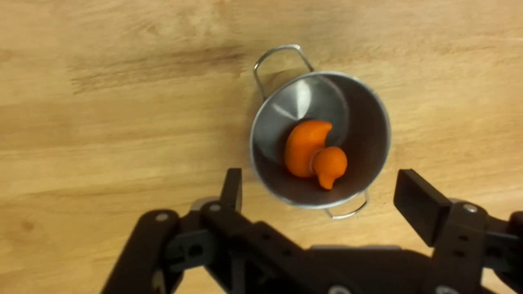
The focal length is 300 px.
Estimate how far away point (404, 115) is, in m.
0.267
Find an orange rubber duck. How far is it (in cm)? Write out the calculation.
Location: (313, 160)
Edge pixels: (288, 138), (347, 164)
Size in the image = √((347 − 288)² + (164 − 138)²) = 64 px
True size ≈ 5.1 cm
Depth = focal length × true size ÷ size in the image = 300 × 5.1 ÷ 64 = 23.9 cm
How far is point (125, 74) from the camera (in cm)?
23.3
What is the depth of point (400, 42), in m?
0.246
